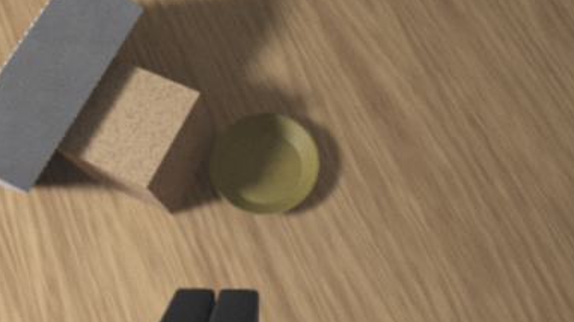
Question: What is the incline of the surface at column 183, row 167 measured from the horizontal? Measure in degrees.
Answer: About 90°.

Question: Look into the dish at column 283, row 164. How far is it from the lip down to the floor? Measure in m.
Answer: About 0.012 m.

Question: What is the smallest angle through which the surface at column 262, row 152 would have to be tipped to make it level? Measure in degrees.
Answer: About 0°.

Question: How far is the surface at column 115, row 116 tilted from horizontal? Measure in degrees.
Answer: About 0°.

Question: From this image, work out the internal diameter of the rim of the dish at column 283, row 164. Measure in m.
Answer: About 0.086 m.

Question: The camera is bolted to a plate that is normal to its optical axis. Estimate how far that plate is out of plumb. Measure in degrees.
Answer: About 68°.

